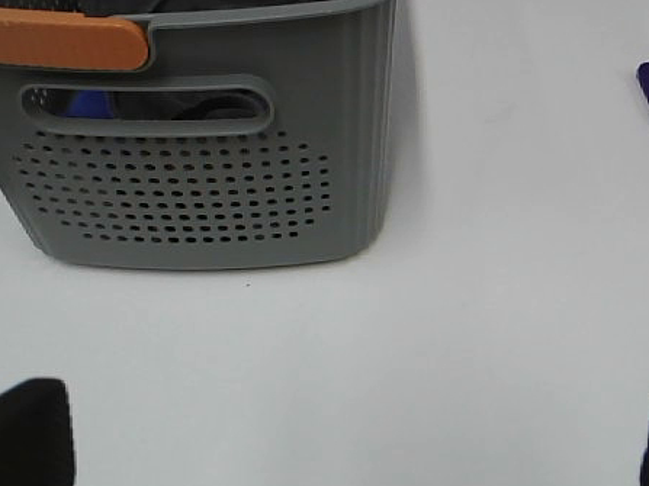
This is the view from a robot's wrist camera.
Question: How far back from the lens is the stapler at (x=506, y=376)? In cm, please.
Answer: I can't answer that: there isn't a stapler in the photo.

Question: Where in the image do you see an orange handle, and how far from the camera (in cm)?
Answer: (x=29, y=36), 31.5 cm

